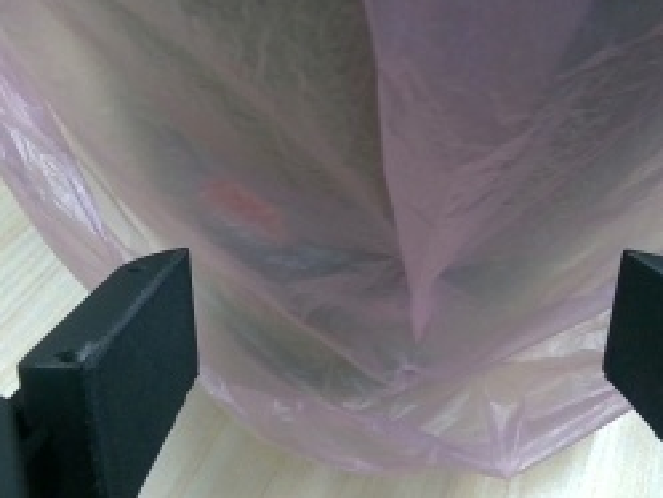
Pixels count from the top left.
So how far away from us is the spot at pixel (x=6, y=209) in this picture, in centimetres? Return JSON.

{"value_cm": 27}

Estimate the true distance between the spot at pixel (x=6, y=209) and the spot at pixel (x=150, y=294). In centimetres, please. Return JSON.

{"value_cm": 23}

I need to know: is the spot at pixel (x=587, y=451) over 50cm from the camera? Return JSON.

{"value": false}

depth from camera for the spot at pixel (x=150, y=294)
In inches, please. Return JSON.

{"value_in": 3}

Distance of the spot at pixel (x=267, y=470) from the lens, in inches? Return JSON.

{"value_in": 8}

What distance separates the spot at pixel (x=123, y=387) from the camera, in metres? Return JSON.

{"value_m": 0.08}

